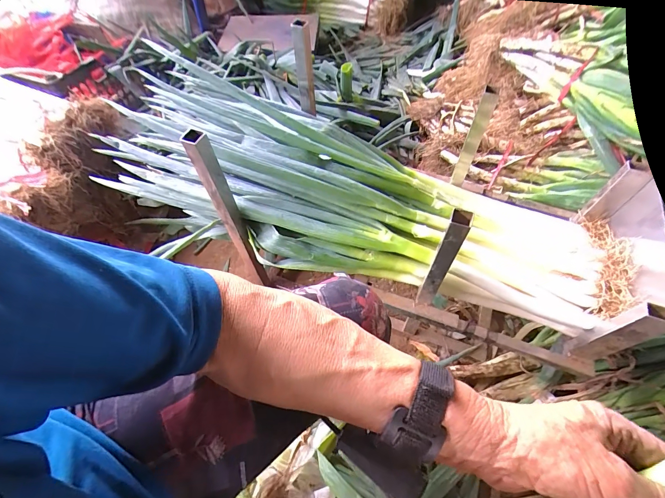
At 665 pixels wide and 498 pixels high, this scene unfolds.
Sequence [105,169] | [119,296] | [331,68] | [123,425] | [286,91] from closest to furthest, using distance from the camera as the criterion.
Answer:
[119,296]
[123,425]
[105,169]
[286,91]
[331,68]

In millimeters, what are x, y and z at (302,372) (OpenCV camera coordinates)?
(-21, 85, 224)

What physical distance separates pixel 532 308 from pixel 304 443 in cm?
43.0

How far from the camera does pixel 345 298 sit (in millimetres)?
299

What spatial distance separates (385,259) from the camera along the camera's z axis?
0.548 m

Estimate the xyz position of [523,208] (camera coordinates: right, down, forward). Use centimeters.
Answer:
(39.4, -8.3, 67.5)

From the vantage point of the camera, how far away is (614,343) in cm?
46.8

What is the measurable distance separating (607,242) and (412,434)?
0.577m

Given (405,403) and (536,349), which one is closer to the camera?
(405,403)

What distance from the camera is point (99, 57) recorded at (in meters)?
1.083

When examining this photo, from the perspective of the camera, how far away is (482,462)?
0.206 metres

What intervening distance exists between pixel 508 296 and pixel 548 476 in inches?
14.69

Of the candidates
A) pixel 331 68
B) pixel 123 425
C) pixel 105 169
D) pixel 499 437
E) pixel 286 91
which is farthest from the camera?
pixel 331 68

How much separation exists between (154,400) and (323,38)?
130.3 centimetres

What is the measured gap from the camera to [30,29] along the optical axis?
1.039 m

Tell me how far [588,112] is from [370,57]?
78.9cm

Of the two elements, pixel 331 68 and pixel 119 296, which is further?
pixel 331 68

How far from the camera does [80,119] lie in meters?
0.759

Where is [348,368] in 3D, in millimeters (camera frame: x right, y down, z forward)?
(11, 83, 226)

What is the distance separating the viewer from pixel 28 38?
1.042 m

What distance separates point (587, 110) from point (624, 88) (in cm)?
7.0

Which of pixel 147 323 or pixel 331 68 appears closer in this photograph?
pixel 147 323

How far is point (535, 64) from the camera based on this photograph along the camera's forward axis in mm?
804
